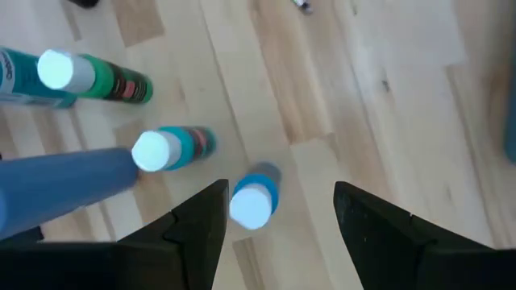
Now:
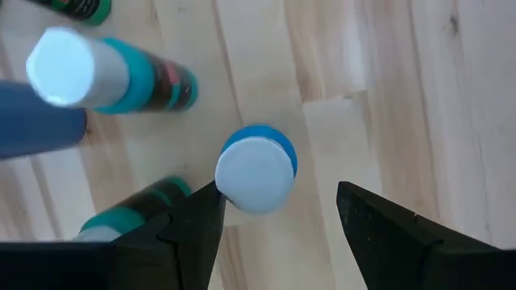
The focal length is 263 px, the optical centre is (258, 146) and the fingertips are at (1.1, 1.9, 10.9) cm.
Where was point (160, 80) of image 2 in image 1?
[197, 145]
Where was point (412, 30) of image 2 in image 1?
[358, 90]
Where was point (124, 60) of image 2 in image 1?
[178, 139]
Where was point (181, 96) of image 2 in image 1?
[207, 150]
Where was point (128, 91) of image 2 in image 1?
[181, 156]
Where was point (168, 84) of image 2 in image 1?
[201, 145]
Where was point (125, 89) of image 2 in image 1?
[180, 156]
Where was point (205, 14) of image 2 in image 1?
[218, 91]
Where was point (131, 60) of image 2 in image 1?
[182, 138]
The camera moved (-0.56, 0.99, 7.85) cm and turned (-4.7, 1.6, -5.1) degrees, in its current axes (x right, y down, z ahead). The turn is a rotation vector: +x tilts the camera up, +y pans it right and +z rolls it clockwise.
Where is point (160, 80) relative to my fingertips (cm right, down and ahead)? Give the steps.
Same point in image 1: (197, 145)
Lens distortion: small
Corrected for the turn = (197, 145) rotated by (4.7, -1.6, 5.1) degrees = (190, 117)
Shift in y = 117 - 80 = 37 px
Pixels from centre = 117 - 146 = -29 px
Depth = (focal length * move down - pixels from centre * move ahead) / shift = (263 * 0.99 - (-29) * 7.85) / 37 = (260.37 - (-227.65)) / 37 = 488.02 / 37 = 13.2 cm
Right of the camera = (x - centre x) * depth / focal length = (160 - 258) * 13.2 / 263 = -4.9 cm
Down from the camera = (y - centre y) * depth / focal length = (80 - 146) * 13.2 / 263 = -3.3 cm
Offset = (right, down, depth) - fingertips = (-4.9, -3.3, 13.2) - (1.1, 1.9, 10.9) = (-6.0, -5.2, 2.3) cm
If I closed now, would that point be between the fingertips? no
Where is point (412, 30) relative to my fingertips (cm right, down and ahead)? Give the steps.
Same point in image 1: (358, 90)
Lens distortion: small
Corrected for the turn = (358, 90) rotated by (4.7, -1.6, 5.1) degrees = (357, 77)
Shift in x = 357 - 412 = -55 px
Pixels from centre = 357 - 258 = 99 px
Depth = (focal length * move right - pixels from centre * move ahead) / shift = (263 * (-0.56) - 99 * 7.85) / (-55) = (-147.28 - 777.15) / (-55) = -924.43 / (-55) = 16.8 cm
Right of the camera ≈ 10.0 cm
Down from the camera ≈ -7.5 cm
Offset = (right, down, depth) - fingertips = (10.0, -7.5, 16.8) - (1.1, 1.9, 10.9) = (8.9, -9.4, 5.9) cm
If I closed now, would that point be between the fingertips? no
